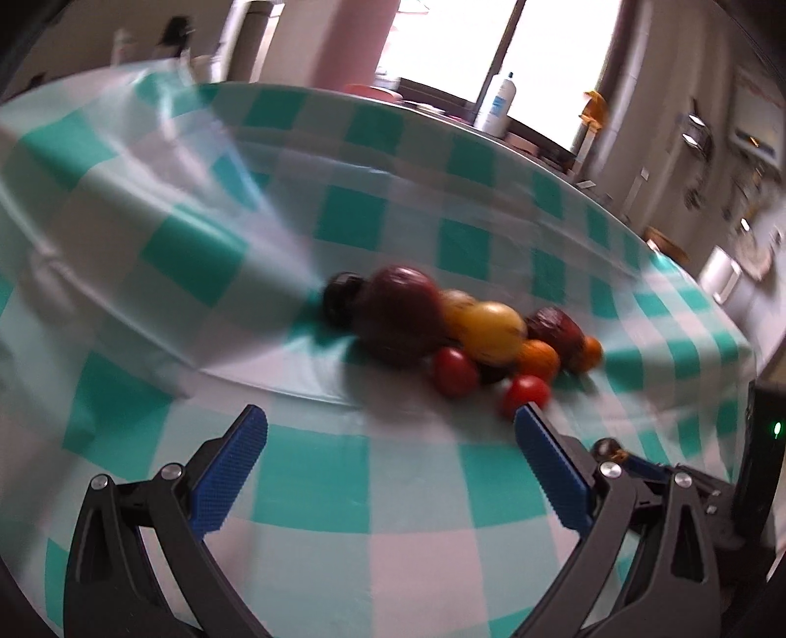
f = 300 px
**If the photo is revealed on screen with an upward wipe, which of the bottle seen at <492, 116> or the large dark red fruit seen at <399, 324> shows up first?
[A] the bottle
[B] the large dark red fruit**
B

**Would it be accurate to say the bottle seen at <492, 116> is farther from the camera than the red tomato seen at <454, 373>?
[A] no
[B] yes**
B

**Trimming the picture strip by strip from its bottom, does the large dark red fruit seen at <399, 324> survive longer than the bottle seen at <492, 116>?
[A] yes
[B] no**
B

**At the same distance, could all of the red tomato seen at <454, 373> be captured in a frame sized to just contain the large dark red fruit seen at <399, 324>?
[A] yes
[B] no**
A

